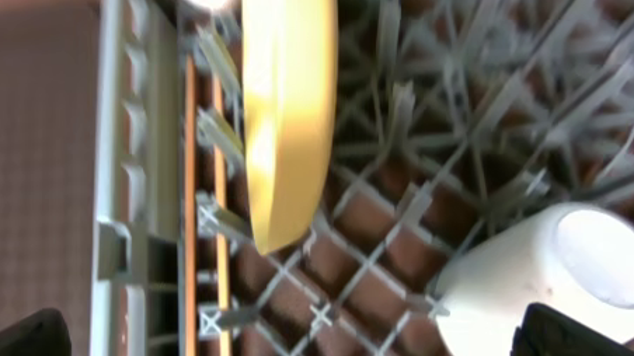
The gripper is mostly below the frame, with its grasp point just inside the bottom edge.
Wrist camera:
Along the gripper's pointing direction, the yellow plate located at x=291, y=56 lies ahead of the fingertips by 0.073m.
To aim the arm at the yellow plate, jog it 0.002m right and 0.047m up.
